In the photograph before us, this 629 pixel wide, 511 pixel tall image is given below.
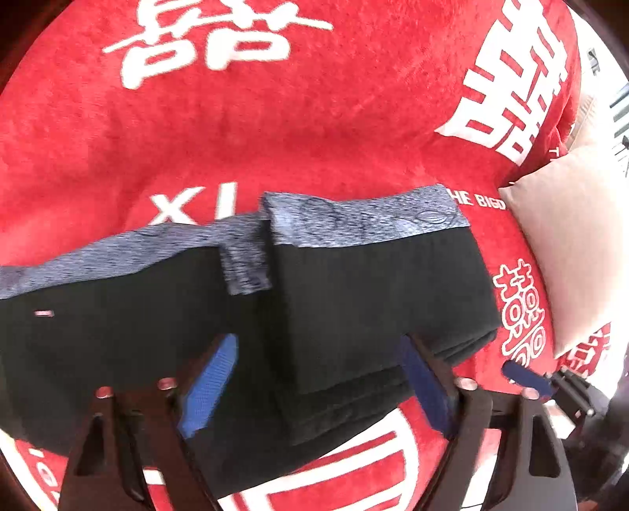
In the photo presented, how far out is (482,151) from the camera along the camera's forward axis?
0.995 ft

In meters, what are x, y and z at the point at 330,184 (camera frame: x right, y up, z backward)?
(0.015, 0.089, -0.249)

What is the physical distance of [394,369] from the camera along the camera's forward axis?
0.149 metres

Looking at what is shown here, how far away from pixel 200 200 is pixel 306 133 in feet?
0.408

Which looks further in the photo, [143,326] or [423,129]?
[423,129]

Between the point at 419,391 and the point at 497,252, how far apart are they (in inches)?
12.71

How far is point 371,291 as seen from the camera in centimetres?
16.0

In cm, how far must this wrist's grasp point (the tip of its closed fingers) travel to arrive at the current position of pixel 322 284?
3.2

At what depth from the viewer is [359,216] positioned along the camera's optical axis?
18.1 cm

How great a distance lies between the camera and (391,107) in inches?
8.06

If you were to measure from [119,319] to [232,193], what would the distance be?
156 mm

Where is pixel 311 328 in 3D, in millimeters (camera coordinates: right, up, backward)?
(-3, -35, -139)

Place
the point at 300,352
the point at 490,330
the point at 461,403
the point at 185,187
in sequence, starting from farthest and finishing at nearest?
the point at 185,187 → the point at 490,330 → the point at 300,352 → the point at 461,403

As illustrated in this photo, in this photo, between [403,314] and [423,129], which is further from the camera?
[423,129]

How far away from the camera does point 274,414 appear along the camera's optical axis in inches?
5.57

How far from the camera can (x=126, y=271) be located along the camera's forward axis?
155mm

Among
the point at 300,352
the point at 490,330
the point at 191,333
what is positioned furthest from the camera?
the point at 490,330

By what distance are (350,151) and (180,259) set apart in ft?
0.707

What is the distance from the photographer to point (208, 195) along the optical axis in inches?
8.40

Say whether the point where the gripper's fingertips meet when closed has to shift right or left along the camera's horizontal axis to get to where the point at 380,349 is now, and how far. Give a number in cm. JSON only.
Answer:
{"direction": "right", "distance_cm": 4.1}

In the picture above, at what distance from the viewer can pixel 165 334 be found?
14.8 centimetres

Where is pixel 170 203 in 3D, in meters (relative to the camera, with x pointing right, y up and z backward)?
(-0.145, 0.065, -0.204)

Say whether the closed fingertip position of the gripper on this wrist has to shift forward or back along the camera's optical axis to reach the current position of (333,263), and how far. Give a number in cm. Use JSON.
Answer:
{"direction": "forward", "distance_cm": 2.8}

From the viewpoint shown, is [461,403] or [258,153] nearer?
[461,403]

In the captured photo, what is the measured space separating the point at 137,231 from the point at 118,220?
7.9 cm

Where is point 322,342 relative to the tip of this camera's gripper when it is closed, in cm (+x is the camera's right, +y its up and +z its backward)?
(0.3, -0.9, -0.7)

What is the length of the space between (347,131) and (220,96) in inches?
5.35
